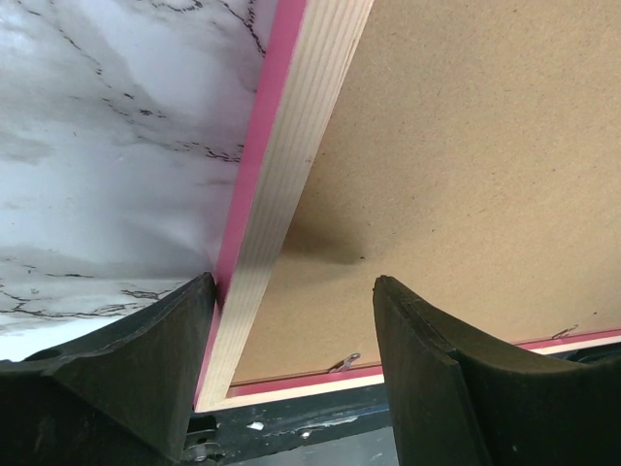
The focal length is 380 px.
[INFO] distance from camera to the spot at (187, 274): 6 inches
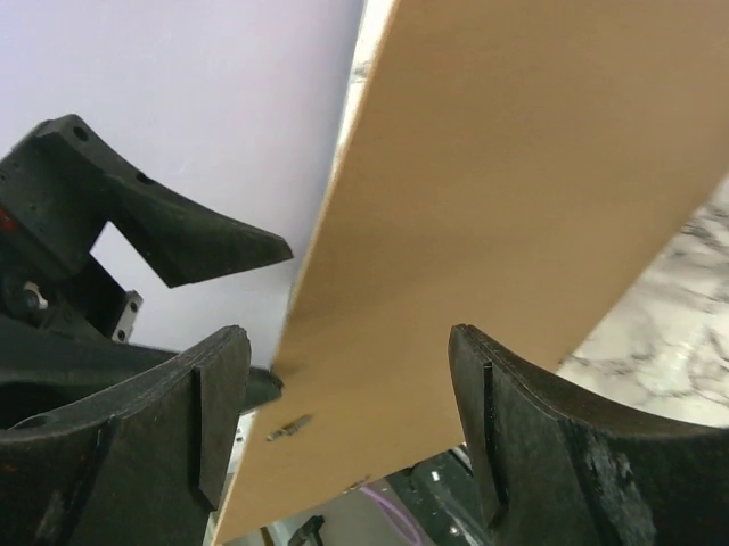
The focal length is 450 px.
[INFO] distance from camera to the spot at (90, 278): 9 inches
